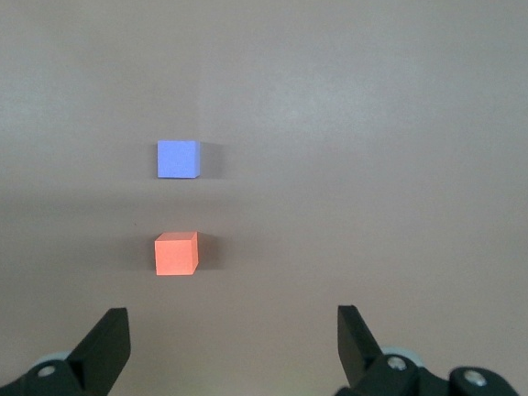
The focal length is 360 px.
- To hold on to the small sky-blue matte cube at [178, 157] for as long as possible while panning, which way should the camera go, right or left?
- left
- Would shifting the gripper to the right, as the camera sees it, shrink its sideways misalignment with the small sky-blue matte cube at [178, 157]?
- no
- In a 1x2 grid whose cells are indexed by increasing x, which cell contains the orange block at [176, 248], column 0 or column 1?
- column 0
